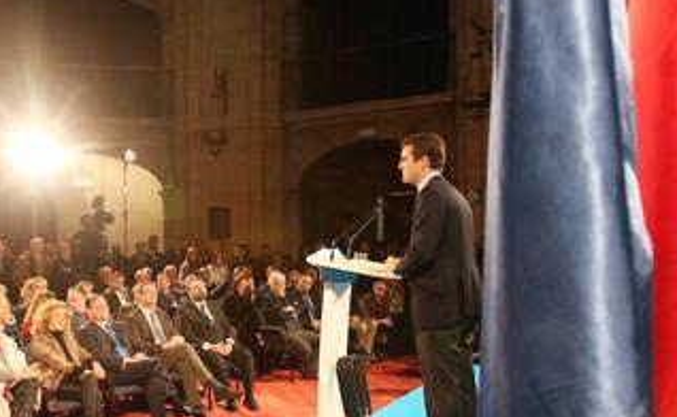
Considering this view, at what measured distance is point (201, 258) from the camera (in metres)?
12.5

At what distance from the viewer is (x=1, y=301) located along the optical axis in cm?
537

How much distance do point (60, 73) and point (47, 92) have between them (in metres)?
0.54

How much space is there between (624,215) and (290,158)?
13.4 metres

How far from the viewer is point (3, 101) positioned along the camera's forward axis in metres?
13.7

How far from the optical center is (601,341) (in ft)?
3.18

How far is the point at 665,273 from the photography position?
1.15 meters

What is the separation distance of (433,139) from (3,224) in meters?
14.1

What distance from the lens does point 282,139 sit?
46.6 feet

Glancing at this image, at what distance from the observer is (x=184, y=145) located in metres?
14.3

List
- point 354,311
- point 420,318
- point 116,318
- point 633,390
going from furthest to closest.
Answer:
1. point 354,311
2. point 116,318
3. point 420,318
4. point 633,390

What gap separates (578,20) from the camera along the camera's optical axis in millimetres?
1030

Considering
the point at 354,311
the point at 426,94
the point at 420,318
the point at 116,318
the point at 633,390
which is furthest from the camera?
the point at 426,94

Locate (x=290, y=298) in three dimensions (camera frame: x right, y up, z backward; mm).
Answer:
(-665, -1254, -9274)

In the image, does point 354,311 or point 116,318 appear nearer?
point 116,318

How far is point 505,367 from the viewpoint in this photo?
40.1 inches

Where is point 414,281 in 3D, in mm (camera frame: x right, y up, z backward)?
(360, -357, -3265)

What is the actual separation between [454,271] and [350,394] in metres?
0.87

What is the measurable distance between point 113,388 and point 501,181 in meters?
5.54

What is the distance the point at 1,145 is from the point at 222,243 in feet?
15.5

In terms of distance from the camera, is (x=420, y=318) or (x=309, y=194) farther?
(x=309, y=194)

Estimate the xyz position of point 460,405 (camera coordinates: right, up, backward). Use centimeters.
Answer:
(57, -92, -313)

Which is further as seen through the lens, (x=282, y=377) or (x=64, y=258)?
(x=64, y=258)
